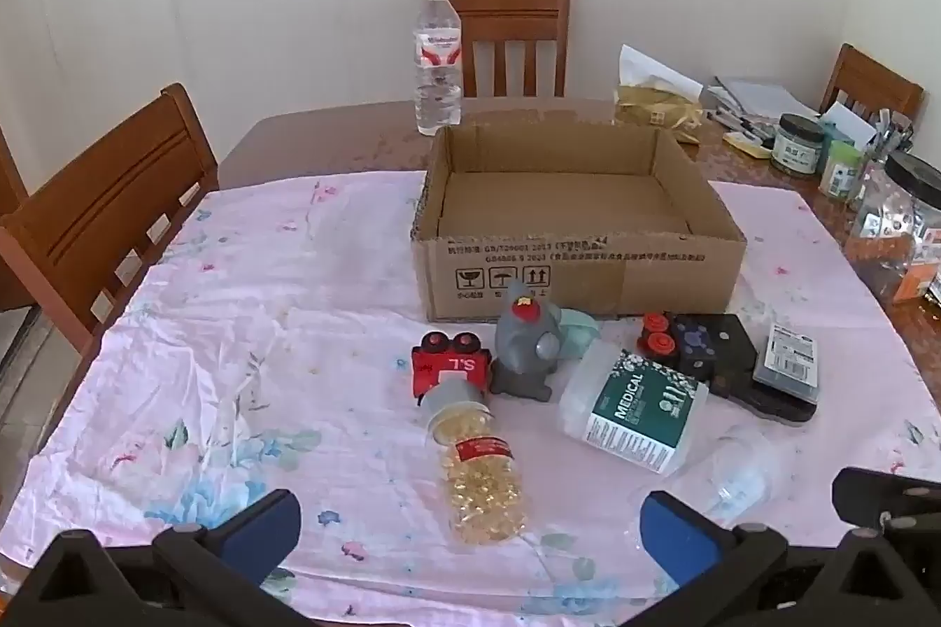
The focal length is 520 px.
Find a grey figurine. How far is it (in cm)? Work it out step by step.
Position in the image: (529, 341)
Endpoints: (495, 335), (561, 346)
Size in the image = √((561 - 495)² + (346 - 335)²) = 67 px
Real size ≈ 4.1 cm
Distance = focal length × real size / size in the image = 520 × 4.1 / 67 = 31.8 cm
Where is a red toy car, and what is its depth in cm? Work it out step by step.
Position in the image: (440, 354)
Endpoints: (412, 367), (490, 364)
Size in the image = √((490 - 412)² + (367 - 364)²) = 78 px
Real size ≈ 5.1 cm
Distance = focal length × real size / size in the image = 520 × 5.1 / 78 = 34.0 cm
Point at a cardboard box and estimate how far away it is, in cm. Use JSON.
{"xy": [603, 218], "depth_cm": 47.7}
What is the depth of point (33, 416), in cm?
134.0
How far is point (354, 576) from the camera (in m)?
0.268
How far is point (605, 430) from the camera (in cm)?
29.9
